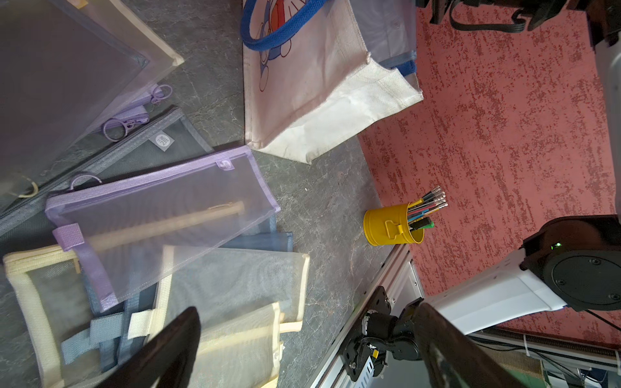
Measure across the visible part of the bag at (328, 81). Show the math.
True size ≈ 28.9 cm
Opposite edges: (244, 81), (417, 81)
Size in pixels = 417 - 244 = 173 px
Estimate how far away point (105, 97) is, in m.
0.229
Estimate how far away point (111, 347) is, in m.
0.209
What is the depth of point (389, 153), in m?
0.660
